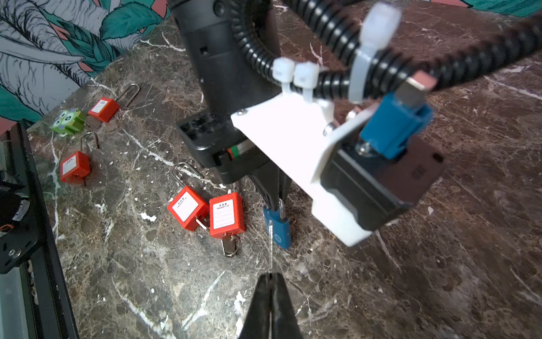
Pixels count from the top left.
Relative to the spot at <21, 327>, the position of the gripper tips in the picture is higher.
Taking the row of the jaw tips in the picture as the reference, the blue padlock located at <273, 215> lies above it.
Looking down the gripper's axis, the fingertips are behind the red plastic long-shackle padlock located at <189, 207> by 14.6 centimetres.
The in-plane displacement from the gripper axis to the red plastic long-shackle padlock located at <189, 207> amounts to 10.2 centimetres to the left and 6.3 centimetres down.
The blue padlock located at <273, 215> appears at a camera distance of 19.7 centimetres.
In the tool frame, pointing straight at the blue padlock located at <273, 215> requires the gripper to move down.
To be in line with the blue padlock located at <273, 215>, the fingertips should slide 0.8 centimetres to the right.
